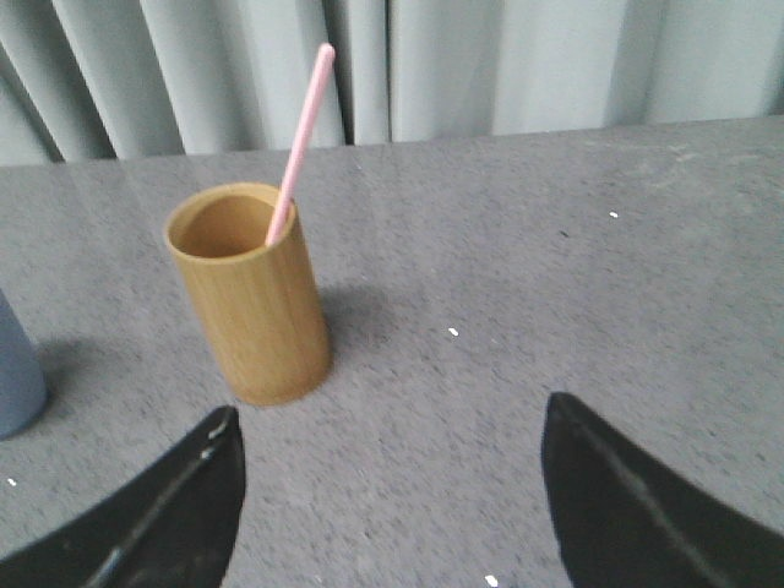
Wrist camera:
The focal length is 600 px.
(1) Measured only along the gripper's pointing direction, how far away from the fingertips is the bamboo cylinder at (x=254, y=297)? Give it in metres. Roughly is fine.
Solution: 0.22 m ahead.
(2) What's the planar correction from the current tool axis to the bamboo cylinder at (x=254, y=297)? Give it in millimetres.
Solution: It's 82 mm to the left and 61 mm down in the gripper's frame.
